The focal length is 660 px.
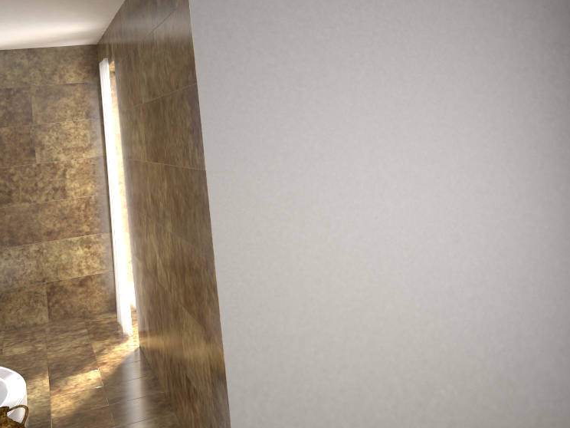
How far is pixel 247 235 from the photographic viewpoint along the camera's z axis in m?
2.80

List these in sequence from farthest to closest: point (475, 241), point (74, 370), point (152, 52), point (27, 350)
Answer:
point (27, 350), point (74, 370), point (152, 52), point (475, 241)

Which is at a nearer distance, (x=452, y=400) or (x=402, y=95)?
(x=402, y=95)

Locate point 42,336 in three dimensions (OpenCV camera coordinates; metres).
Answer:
(-2.04, 1.00, 5.84)

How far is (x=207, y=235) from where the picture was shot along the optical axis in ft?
9.25

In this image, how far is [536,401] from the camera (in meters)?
3.38

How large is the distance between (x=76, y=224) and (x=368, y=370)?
13.0ft

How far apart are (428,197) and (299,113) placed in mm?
727

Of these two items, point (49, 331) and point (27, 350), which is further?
point (49, 331)

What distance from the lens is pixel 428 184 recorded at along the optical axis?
10.1ft

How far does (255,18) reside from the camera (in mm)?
2716

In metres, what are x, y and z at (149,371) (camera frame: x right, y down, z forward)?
(-0.93, 1.04, 4.79)

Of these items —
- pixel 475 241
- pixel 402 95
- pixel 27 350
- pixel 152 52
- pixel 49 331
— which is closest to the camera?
pixel 402 95

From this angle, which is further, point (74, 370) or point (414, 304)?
point (74, 370)

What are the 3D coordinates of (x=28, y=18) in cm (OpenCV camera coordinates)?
(-183, -136, 447)

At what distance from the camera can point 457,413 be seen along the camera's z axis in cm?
323

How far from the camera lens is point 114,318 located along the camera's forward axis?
615cm

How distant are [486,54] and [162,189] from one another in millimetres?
1835

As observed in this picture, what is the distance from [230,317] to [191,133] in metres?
0.77

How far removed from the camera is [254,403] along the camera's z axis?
2877 millimetres

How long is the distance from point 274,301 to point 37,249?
394 cm

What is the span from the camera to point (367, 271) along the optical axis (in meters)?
3.01

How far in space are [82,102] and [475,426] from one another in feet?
14.5
